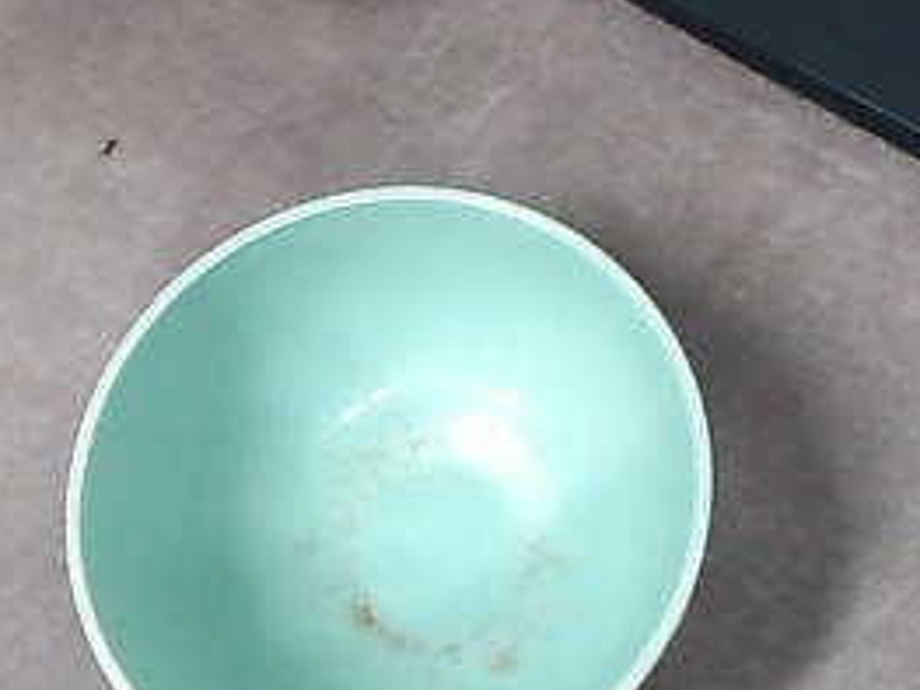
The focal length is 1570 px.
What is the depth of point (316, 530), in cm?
34.6
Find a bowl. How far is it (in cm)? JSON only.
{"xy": [393, 474], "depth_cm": 34.6}
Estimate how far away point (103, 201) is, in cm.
39.2
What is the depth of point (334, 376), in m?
0.342
